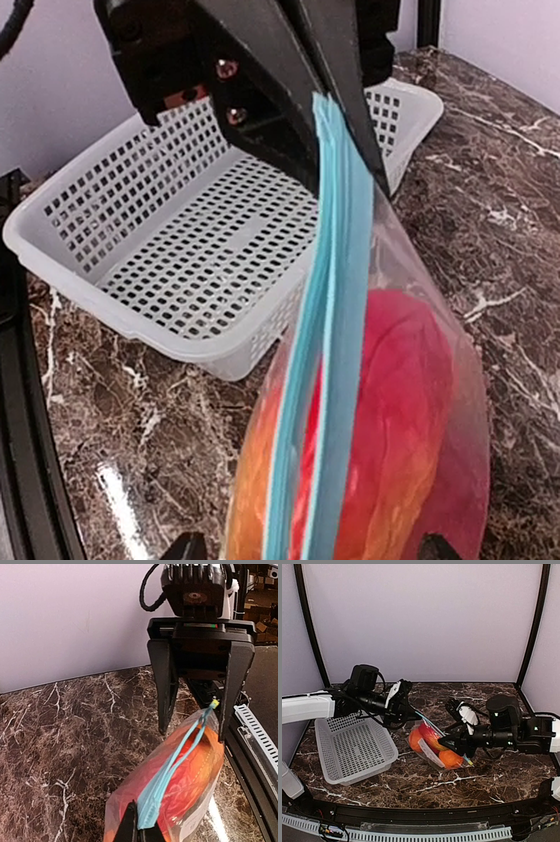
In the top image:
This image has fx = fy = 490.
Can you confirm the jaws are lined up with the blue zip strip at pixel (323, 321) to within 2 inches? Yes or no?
yes
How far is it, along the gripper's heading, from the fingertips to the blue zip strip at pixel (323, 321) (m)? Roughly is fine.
0.03 meters along the approach axis.
